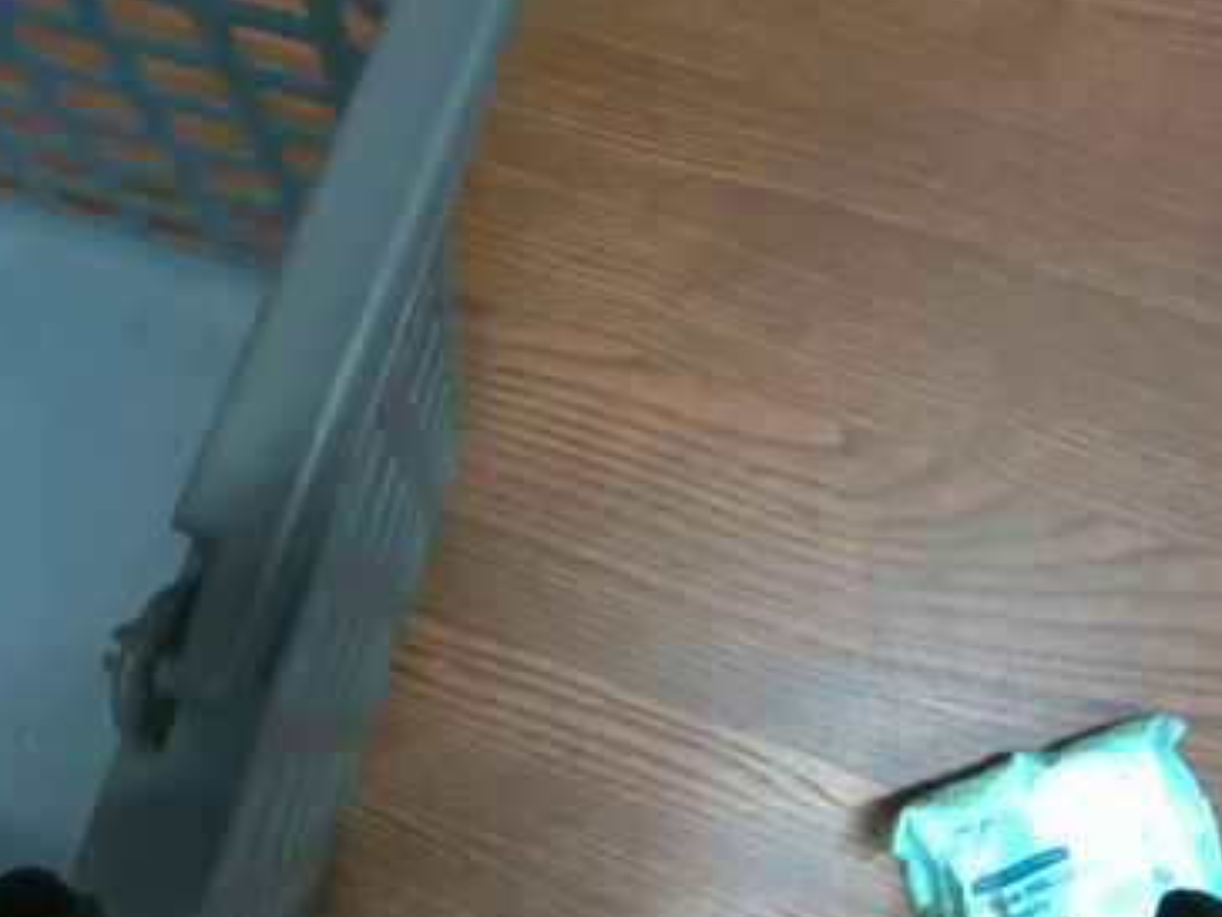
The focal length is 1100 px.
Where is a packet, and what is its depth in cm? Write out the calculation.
Location: (1049, 848)
Edges: (916, 911), (1210, 816)
Size in the image = √((1210 - 916)² + (911 - 816)²) = 309 px
Actual size ≈ 10.6 cm
Depth = focal length × actual size / size in the image = 1100 × 10.6 / 309 = 37.7 cm
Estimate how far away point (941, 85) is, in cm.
44.2
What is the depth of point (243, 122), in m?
0.299
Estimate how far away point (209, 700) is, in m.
0.156
